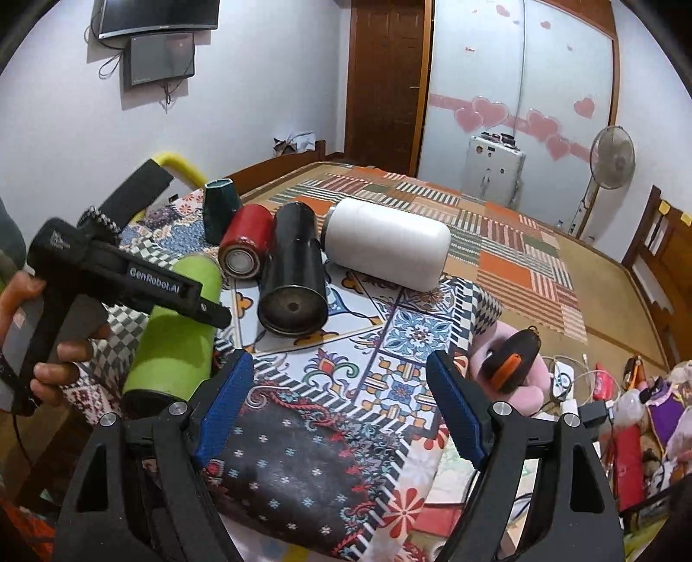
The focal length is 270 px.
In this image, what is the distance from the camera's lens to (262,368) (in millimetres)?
219

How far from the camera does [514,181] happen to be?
1.314m

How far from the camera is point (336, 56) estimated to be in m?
2.009

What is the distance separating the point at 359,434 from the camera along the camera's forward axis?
0.179 meters

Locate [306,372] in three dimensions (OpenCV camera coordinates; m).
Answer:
(-0.028, 0.073, 0.222)

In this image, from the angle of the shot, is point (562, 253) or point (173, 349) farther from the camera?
point (562, 253)

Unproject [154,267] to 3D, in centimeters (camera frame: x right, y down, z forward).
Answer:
(-10.5, -1.1, 12.6)

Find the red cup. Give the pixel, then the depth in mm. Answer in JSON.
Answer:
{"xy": [245, 244], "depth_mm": 282}

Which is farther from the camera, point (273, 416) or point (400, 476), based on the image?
point (273, 416)

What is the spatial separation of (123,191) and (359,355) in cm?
22.7

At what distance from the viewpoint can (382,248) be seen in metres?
0.274

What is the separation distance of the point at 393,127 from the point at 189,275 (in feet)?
9.088

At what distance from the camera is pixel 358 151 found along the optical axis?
8.859 ft

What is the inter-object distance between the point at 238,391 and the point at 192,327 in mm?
94

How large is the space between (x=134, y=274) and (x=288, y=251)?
0.154 meters

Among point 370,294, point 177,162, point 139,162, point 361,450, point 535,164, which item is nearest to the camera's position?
point 361,450

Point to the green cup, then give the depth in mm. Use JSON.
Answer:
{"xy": [173, 342], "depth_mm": 146}

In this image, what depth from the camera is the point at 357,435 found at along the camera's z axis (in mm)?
178

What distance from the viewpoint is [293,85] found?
173.7cm

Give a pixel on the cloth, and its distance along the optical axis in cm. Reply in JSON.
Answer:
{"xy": [368, 368], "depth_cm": 22.7}
